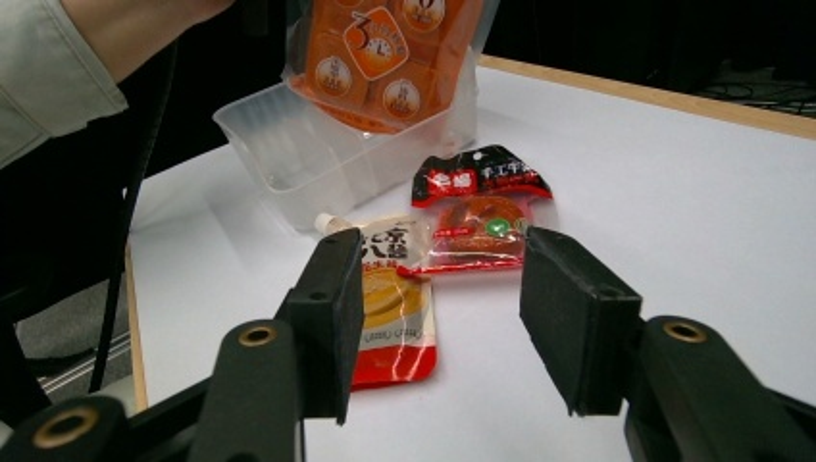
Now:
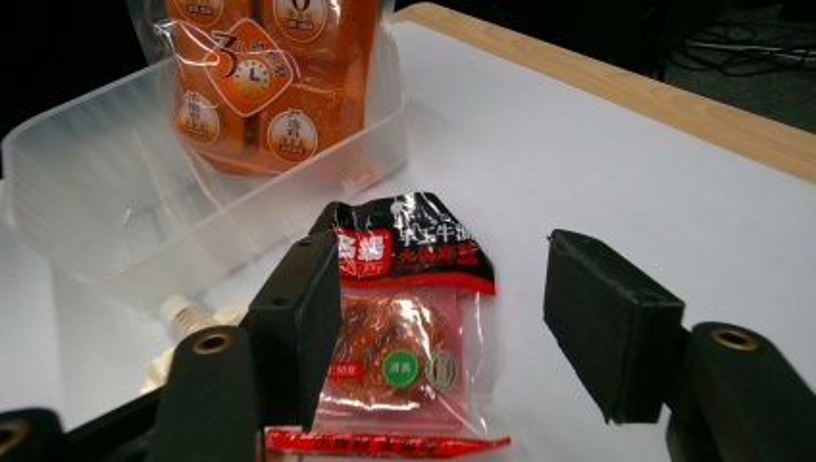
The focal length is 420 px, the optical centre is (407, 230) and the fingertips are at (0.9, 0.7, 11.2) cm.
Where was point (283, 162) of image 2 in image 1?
[392, 117]
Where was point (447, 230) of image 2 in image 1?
[515, 165]
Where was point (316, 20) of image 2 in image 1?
[435, 16]
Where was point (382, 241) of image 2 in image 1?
[469, 176]
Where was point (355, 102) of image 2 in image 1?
[449, 79]
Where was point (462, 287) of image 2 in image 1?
[529, 196]
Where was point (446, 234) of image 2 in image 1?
[514, 168]
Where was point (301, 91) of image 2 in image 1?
[412, 67]
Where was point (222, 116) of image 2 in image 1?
[353, 77]
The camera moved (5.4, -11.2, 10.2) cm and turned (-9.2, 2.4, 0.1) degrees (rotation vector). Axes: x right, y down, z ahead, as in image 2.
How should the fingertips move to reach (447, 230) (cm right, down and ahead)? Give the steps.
Same point in image 1: (515, 165)
Lens distortion: small
With the camera's turn undone = (515, 165) rotated by (9.2, -2.4, -0.1) degrees = (500, 94)
Parallax in y = 94 - 230 = -136 px
Pixels from centre = 94 - 230 = -136 px
Depth = (focal length * move down - pixels from centre * move ahead) / parallax = (420 * (-11.2) - (-136) * 10.2) / (-136) = (-4704 - (-1387.2)) / (-136) = -3316.8 / (-136) = 24.4 cm
Right of the camera = (x - centre x) * depth / focal length = (447 - 407) * 24.4 / 420 = 2.3 cm
Down from the camera = (y - centre y) * depth / focal length = (230 - 230) * 24.4 / 420 = 0.0 cm
From the fingertips = (right, down, depth) - fingertips = (2.3, 0.0, 24.4) - (0.9, 0.7, 11.2) = (1.4, -0.7, 13.2) cm
Between the fingers? no
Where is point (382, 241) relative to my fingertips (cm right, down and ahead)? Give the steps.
Same point in image 1: (469, 176)
Lens distortion: small
With the camera's turn undone = (469, 176) rotated by (9.2, -2.4, -0.1) degrees = (453, 106)
Parallax in y = 106 - 241 = -135 px
Pixels from centre = 106 - 230 = -124 px
Depth = (focal length * move down - pixels from centre * move ahead) / parallax = (420 * (-11.2) - (-124) * 10.2) / (-135) = (-4704 - (-1264.8)) / (-135) = -3439.2 / (-135) = 25.5 cm
Right of the camera = (x - centre x) * depth / focal length = (382 - 407) * 25.5 / 420 = -1.5 cm
Down from the camera = (y - centre y) * depth / focal length = (241 - 230) * 25.5 / 420 = 0.7 cm
From the fingertips = (right, down, depth) - fingertips = (-1.5, 0.7, 25.5) - (0.9, 0.7, 11.2) = (-2.4, 0.0, 14.3) cm
Between the fingers? no
